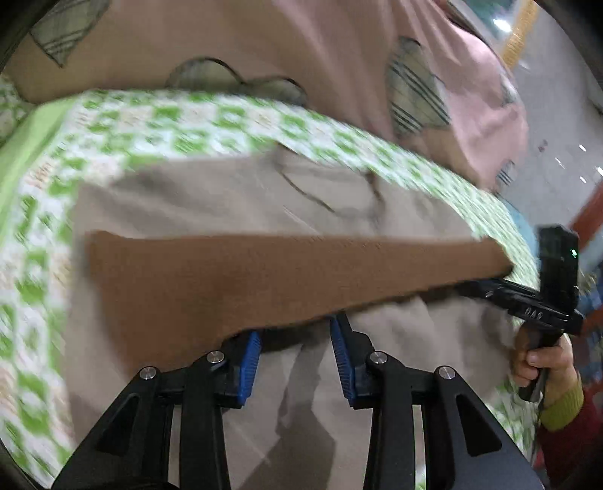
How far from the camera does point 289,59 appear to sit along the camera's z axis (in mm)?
251

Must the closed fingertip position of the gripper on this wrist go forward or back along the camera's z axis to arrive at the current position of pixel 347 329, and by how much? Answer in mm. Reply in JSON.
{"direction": "back", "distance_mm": 40}

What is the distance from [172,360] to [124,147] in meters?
0.195

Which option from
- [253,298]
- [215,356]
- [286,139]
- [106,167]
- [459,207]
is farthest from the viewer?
[459,207]

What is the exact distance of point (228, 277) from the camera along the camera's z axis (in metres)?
0.111

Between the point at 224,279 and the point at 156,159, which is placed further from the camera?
the point at 156,159

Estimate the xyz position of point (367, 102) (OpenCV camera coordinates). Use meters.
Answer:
(0.124, -0.266, 0.334)

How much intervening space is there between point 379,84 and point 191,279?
1.362ft

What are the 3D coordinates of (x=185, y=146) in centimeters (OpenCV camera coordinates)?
(-10.3, -10.0, 18.3)

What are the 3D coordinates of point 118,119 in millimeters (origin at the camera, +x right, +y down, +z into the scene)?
(-199, -150, 168)

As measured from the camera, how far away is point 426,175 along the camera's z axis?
348mm

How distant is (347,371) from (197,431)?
0.168 feet

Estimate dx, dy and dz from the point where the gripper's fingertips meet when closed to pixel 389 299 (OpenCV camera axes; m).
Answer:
(0.062, -0.005, 0.013)

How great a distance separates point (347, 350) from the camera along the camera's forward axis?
0.078 m

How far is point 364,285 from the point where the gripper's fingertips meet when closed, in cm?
4.4

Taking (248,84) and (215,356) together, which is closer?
(215,356)

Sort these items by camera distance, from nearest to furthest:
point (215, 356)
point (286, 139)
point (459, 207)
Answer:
point (215, 356), point (286, 139), point (459, 207)

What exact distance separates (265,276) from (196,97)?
0.841 feet

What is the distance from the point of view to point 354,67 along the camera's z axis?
0.278 meters

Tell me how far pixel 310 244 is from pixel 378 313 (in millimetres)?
63

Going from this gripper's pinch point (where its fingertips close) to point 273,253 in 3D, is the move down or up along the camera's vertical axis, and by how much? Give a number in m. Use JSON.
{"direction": "up", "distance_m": 0.035}

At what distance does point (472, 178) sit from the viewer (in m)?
0.510

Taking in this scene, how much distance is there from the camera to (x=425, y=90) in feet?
1.030

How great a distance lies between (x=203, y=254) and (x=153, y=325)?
0.044 meters

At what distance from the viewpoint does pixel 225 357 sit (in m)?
0.073

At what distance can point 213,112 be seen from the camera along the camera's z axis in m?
0.219

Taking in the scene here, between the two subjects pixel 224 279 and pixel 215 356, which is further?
pixel 224 279
